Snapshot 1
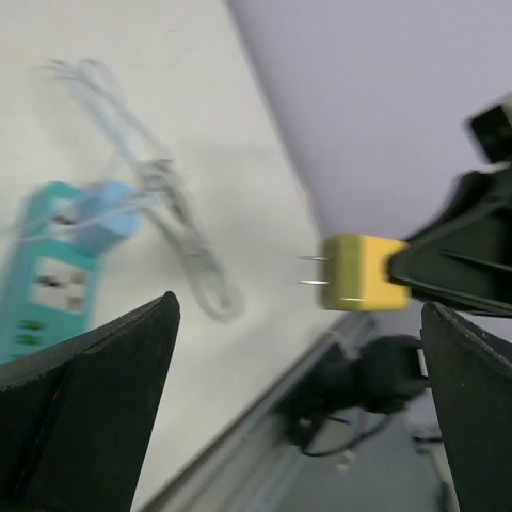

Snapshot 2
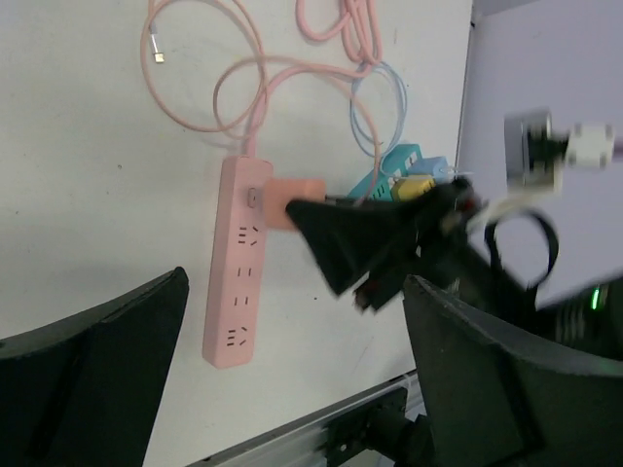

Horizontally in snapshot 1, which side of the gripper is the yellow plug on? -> right
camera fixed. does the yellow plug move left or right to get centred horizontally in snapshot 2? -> left
